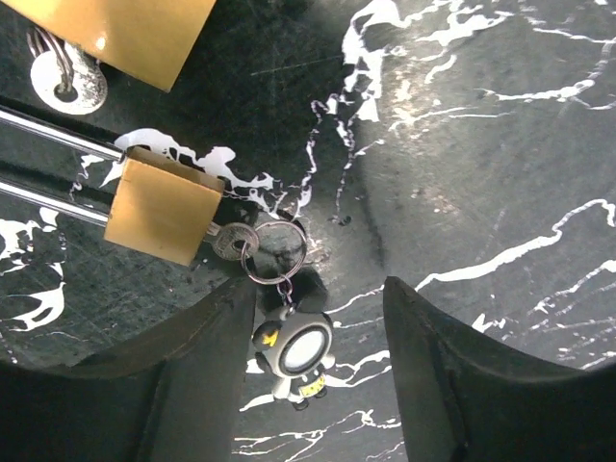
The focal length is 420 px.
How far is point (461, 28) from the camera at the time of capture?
10.5 centimetres

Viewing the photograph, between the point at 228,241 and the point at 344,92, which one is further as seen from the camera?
the point at 228,241

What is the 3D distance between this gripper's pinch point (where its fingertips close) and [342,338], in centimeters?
3.9

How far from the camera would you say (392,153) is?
125mm

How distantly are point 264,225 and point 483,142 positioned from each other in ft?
0.240

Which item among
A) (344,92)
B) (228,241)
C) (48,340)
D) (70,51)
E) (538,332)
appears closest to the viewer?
(70,51)

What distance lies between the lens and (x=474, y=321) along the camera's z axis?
0.585 ft

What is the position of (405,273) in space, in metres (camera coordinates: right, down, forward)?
(0.037, 0.016, 0.156)

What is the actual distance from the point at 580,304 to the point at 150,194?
0.590ft

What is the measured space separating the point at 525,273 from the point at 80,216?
161mm

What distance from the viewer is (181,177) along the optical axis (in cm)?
11.2

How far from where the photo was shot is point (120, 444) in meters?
0.042

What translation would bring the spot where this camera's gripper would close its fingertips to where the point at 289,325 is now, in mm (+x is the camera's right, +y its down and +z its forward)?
(-10, 17, 9)

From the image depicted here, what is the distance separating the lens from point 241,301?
0.376ft

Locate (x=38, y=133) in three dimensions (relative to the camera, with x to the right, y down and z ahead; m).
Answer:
(-0.070, -0.025, 0.110)

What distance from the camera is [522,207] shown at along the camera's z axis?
0.464 ft

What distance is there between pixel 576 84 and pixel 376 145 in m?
0.060

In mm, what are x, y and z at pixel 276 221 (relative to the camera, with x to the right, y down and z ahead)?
(-10, -3, 136)

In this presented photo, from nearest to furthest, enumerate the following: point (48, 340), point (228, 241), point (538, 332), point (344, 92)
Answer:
point (344, 92), point (228, 241), point (48, 340), point (538, 332)

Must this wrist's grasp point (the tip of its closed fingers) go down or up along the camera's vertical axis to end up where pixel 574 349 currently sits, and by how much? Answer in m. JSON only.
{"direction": "down", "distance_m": 0.040}

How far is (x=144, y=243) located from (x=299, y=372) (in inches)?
3.47

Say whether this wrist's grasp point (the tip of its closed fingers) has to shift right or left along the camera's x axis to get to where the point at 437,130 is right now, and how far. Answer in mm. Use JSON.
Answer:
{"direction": "right", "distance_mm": 35}

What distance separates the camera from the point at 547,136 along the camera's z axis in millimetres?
125

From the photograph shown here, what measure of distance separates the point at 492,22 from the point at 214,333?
0.337 ft

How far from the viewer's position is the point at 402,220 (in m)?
0.141

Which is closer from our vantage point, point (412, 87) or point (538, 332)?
point (412, 87)

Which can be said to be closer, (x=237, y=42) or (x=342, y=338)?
(x=237, y=42)
